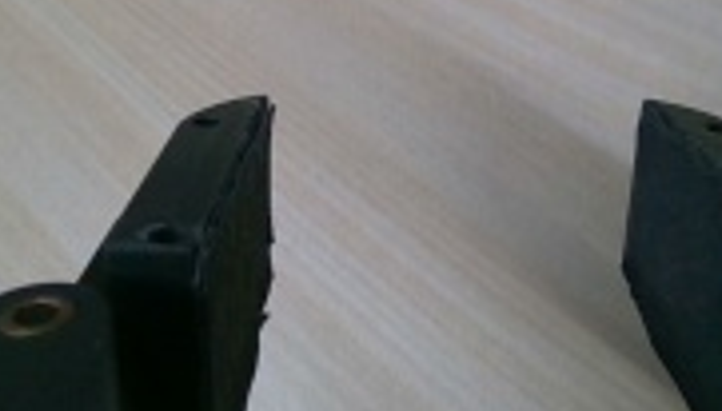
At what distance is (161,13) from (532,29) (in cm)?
8.6

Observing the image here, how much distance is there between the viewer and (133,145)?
0.189 metres

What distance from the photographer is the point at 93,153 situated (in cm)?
19.2

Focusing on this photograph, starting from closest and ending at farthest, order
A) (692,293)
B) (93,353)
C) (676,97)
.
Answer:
1. (93,353)
2. (692,293)
3. (676,97)

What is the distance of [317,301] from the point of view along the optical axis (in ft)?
0.537

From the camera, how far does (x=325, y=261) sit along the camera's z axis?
164 millimetres

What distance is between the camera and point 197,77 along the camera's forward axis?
0.608 ft

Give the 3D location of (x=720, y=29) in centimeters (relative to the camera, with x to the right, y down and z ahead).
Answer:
(6.1, -3.0, 14.3)

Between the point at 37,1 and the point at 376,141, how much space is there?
0.102 metres

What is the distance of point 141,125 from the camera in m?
0.189

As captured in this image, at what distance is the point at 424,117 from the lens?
0.531 feet

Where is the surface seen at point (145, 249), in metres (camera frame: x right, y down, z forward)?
(-0.018, 0.003, 0.072)

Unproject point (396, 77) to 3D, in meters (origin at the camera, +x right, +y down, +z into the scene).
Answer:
(0.007, -0.025, 0.166)

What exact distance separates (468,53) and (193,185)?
3.58 inches

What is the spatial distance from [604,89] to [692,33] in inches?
0.68

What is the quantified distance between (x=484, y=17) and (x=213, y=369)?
0.346ft

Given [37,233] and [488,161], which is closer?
[488,161]

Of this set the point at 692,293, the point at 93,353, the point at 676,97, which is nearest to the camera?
the point at 93,353

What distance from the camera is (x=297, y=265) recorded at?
0.167 meters

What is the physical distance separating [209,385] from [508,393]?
8.2cm

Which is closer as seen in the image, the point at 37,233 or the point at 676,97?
the point at 676,97

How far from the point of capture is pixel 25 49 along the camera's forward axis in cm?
20.9

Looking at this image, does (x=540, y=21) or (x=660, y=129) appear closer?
(x=660, y=129)
